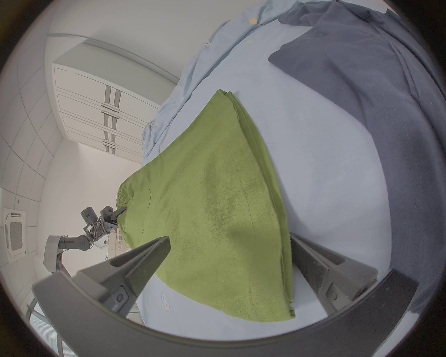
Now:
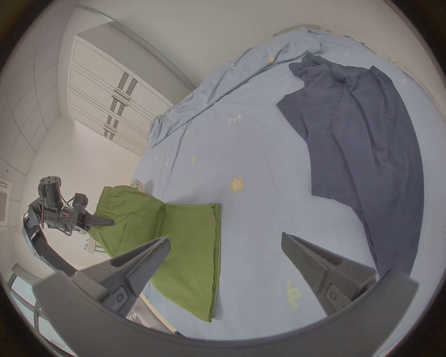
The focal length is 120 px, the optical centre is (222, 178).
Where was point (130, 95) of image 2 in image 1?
[119, 107]
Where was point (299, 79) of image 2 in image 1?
[298, 26]
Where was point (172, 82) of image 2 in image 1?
[159, 84]
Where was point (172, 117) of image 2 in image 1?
[157, 122]
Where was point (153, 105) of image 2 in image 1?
[143, 112]
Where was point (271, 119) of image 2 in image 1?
[265, 86]
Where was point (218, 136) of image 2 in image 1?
hidden
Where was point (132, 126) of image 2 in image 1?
[130, 137]
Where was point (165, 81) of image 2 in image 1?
[151, 84]
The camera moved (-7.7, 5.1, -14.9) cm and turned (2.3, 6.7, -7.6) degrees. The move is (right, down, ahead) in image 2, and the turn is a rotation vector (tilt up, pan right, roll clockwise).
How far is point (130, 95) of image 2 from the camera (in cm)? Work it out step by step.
In image 1: (119, 107)
Lens distortion: too large to triangulate
Depth ≈ 96.4 cm
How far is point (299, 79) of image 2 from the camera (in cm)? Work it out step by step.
In image 1: (298, 26)
Lens distortion: too large to triangulate
Depth ≈ 27.3 cm
